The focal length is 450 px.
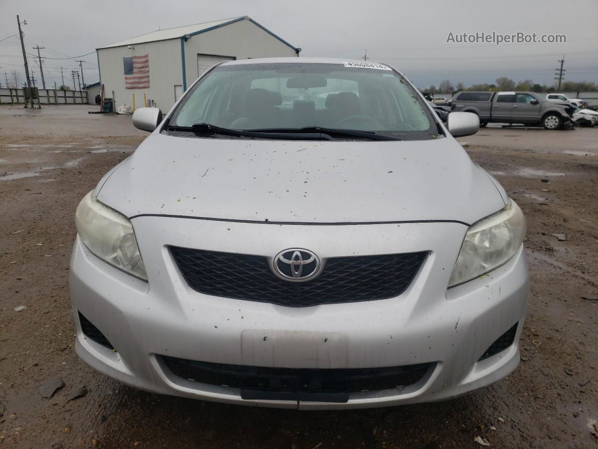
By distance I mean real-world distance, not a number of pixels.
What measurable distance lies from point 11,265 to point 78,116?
89.7 feet

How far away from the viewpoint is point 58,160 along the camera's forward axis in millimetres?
8688

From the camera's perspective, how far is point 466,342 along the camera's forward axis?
155 cm

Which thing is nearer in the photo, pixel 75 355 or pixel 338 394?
pixel 338 394

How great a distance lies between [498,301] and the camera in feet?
5.36

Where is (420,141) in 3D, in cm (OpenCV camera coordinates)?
(63, -43, 237)

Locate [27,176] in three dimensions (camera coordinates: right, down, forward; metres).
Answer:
(-4.21, -0.74, 7.06)

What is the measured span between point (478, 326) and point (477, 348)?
9 centimetres

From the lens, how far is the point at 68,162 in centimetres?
841

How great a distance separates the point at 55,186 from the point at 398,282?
20.1 ft

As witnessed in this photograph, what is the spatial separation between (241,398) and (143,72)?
102ft

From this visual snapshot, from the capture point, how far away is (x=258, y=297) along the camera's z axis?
154 cm

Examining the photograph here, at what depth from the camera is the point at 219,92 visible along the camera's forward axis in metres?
2.96

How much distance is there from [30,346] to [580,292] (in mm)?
3594

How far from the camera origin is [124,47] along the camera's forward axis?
3027 centimetres

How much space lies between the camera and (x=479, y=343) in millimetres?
1589

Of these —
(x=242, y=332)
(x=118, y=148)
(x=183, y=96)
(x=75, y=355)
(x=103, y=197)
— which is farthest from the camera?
(x=118, y=148)

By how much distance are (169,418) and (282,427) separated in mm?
489

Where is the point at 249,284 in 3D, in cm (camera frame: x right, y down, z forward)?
(-17, 20, 154)

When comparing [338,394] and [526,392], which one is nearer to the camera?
[338,394]

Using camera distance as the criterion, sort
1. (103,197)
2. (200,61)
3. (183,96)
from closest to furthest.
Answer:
1. (103,197)
2. (183,96)
3. (200,61)

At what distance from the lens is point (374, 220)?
1.61 meters

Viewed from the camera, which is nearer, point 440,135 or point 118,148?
point 440,135
